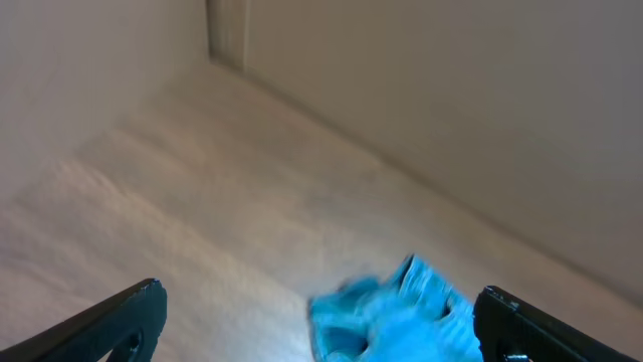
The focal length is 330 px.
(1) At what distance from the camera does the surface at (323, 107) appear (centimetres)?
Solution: 73.7 centimetres
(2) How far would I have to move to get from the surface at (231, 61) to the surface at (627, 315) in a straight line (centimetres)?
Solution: 107.0 centimetres
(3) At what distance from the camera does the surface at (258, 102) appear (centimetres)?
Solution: 76.0 centimetres
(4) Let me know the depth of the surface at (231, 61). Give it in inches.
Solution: 30.7 inches
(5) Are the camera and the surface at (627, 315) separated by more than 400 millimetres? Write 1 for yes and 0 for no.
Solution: 1
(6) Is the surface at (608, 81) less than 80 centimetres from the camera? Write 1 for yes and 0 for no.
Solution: 1
